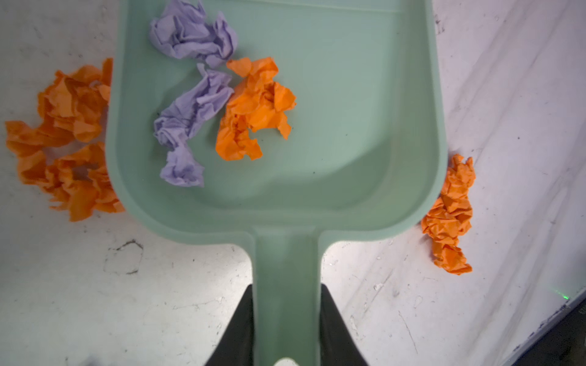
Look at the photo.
A string stretched from the mint-green dustpan at 333,127 to the point at 291,171 would measure 3.3 centimetres.
From the viewpoint of this photo, the mint-green dustpan at 333,127 is 11.3 centimetres away.
The estimated depth of the point at 365,344 from the camera is 16.6 centimetres.
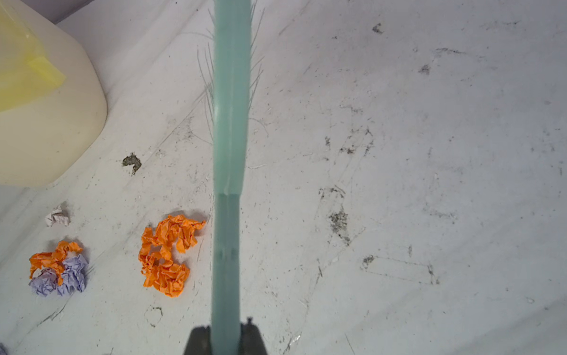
A string stretched from the point at 155,105 to the green brush at 231,82 would measure 33.0 centimetres.
From the viewpoint of this photo, the point at 392,123 is 29.4 centimetres away.
The estimated depth of the green brush at 231,82 from the camera is 8.7 centimetres.
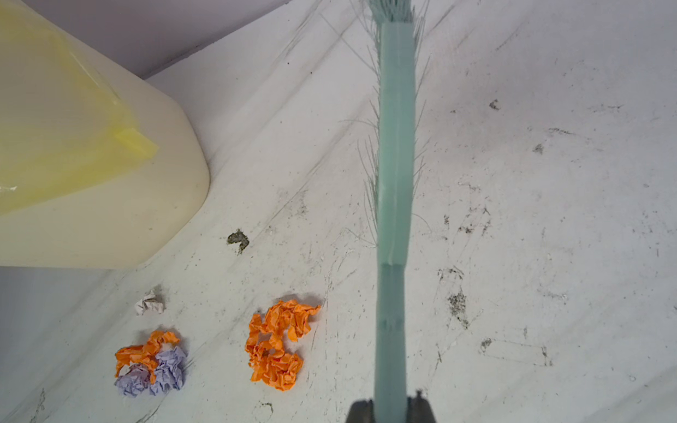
A string stretched from the mint-green brush at 395,147 to the point at 322,162 would measure 30.4 centimetres.
From the viewpoint of this photo, the mint-green brush at 395,147 is 9.9 centimetres away.
The estimated depth of the point at 331,57 from the camera is 42.5 centimetres.
